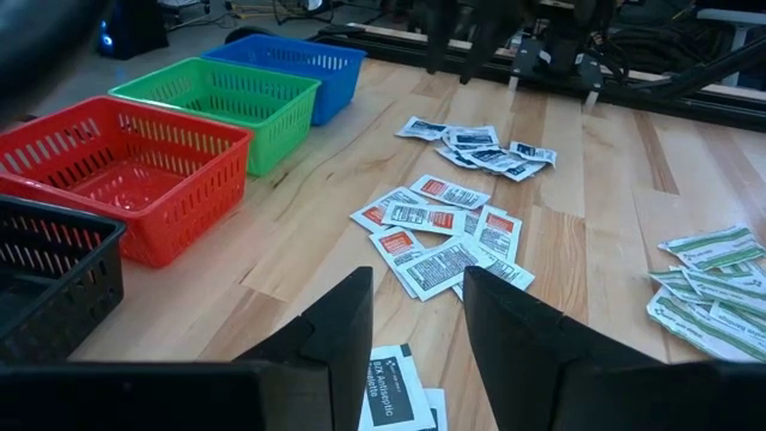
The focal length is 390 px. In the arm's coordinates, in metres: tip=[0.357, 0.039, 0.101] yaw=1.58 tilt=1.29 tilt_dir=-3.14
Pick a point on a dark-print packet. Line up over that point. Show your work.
Dark-print packet: pixel (391, 387)
Where the gripper would land: below the picture
Error right in the picture ≈ -0.004 m
Error up in the picture ≈ 0.033 m
Picture right, in the arm's axes = (cos(yaw), sin(yaw)) = (cos(1.58), sin(1.58)) = (-0.009, 1.000)
Picture up, in the arm's axes = (-sin(yaw), cos(yaw)) = (-1.000, -0.009)
Move = error right * picture right + error up * picture up = -0.004 * (-0.009, 1.000) + 0.033 * (-1.000, -0.009) = (-0.033, -0.004) m
Target = tip + move = (0.357, 0.039) + (-0.033, -0.004) = (0.324, 0.035) m
Length of the move = sqrt((-0.033)^2 + (-0.004)^2) = 0.033 m
Lined up before the move (within 0.02 m)? 0.033 >= 0.02, so no
